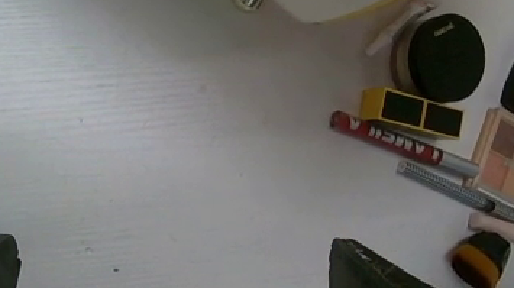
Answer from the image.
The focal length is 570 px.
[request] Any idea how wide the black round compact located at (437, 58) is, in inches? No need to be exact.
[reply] 3
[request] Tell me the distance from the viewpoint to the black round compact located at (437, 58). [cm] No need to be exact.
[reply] 39
